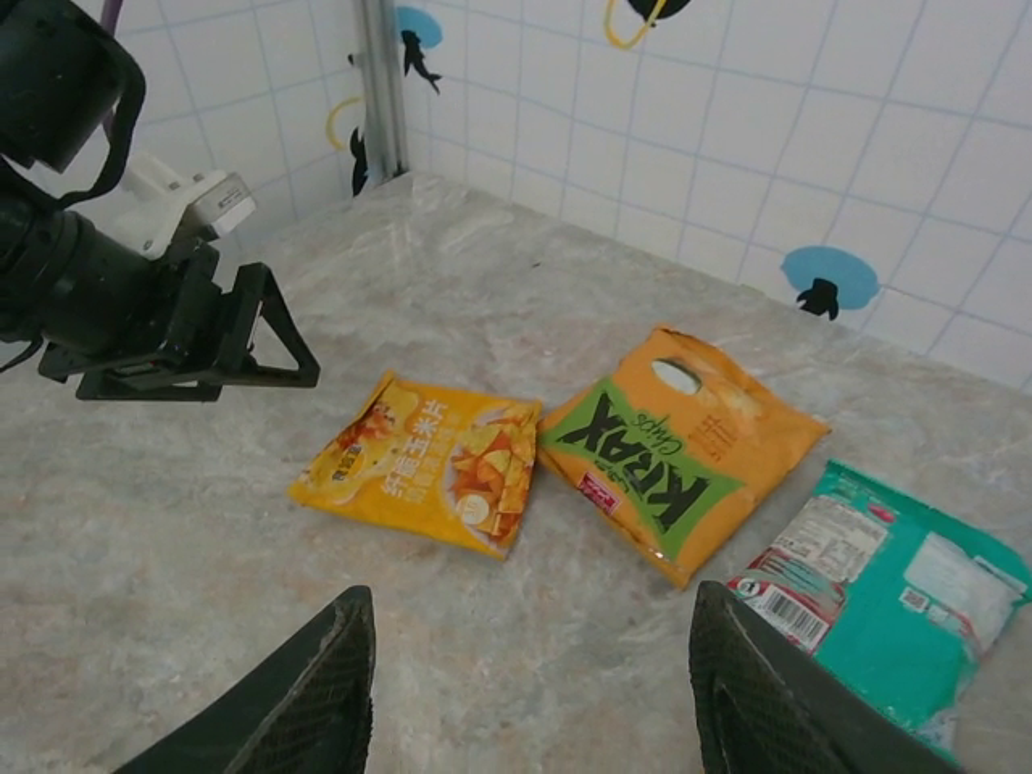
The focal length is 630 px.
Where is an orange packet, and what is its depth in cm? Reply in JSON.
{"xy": [431, 460], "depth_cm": 43.8}
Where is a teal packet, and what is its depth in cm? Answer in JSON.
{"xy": [894, 592], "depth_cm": 35.5}
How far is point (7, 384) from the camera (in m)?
0.508
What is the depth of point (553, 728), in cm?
32.9
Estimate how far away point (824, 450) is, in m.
0.478
